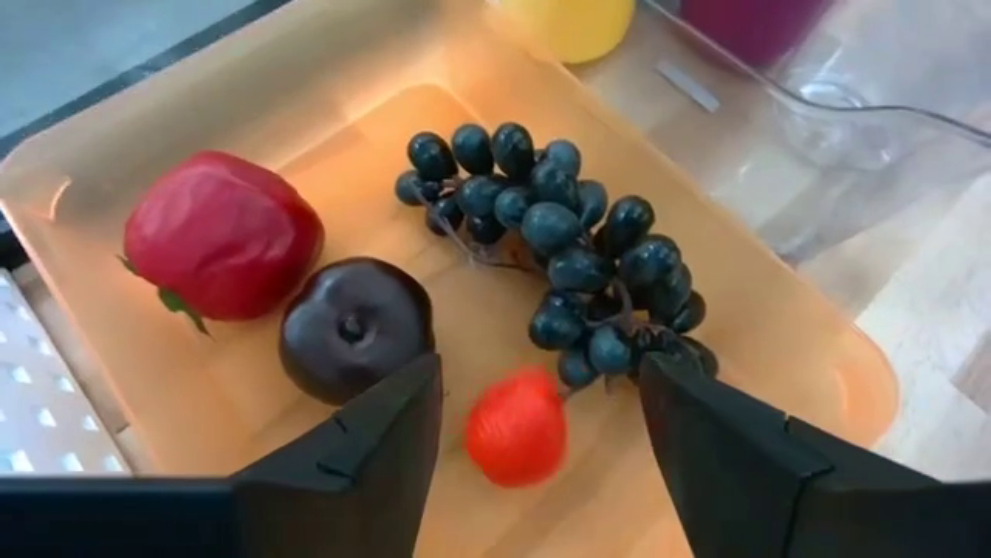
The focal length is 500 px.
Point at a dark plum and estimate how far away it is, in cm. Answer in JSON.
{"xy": [355, 327], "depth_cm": 16.8}
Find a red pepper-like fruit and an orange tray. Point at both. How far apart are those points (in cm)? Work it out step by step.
Red pepper-like fruit: at (222, 233), depth ≈ 17.2 cm
Orange tray: at (774, 334), depth ≈ 17.9 cm
Difference in the image plane ≈ 19.8 cm
Depth difference = 17.9 − 17.2 = 0.7 cm
Total distance = √(difference in the image plane² + depth difference²) = √(19.8² + 0.7²) = 19.8 cm
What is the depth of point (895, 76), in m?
0.280
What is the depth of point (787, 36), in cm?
25.2
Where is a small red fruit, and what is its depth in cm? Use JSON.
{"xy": [516, 428], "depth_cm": 16.9}
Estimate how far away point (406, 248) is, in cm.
23.3
